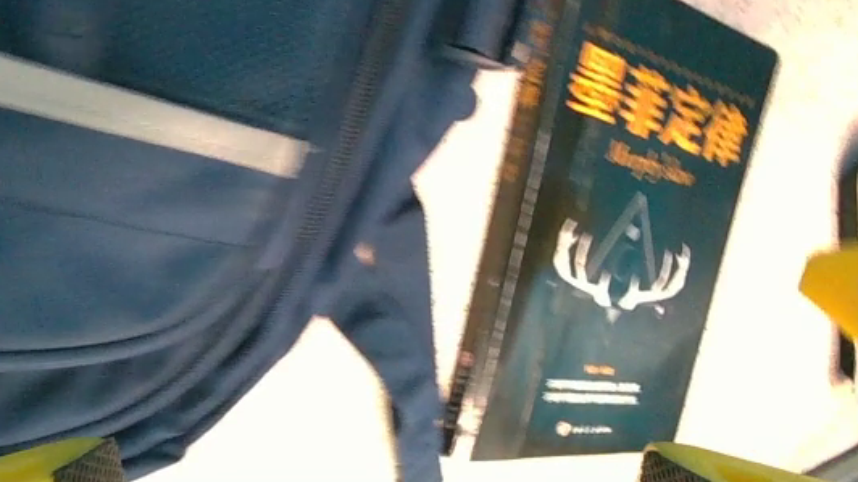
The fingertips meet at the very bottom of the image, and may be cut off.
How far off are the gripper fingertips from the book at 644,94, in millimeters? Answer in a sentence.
Measured at the fingertips, my distance to the book at 644,94 is 233 millimeters.
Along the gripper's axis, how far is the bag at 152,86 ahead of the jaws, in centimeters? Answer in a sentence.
In the gripper's forward direction, the gap from the tips to the bag at 152,86 measures 6.4 centimeters.
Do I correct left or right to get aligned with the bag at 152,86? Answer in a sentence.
With the gripper as reference, the bag at 152,86 sits to the left.
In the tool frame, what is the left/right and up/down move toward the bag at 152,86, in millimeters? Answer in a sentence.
Aligning the claw with the bag at 152,86 in the end effector's frame takes 47 millimeters to the left and 42 millimeters up.
